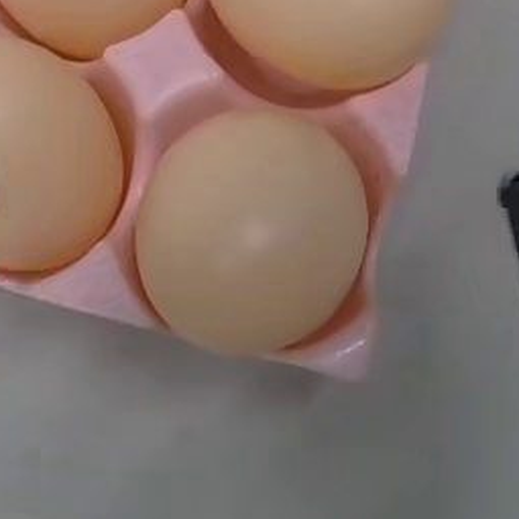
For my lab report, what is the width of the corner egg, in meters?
around 0.036 m
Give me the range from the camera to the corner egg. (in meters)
around 0.114 m
